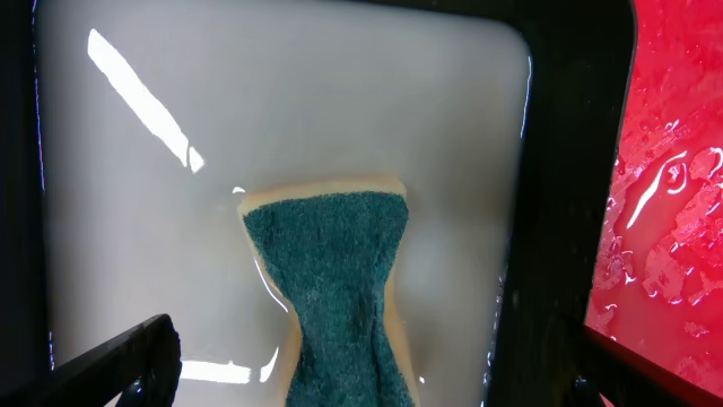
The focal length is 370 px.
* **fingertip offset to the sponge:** Left by 1 centimetre / up by 1 centimetre / forward by 4 centimetres.
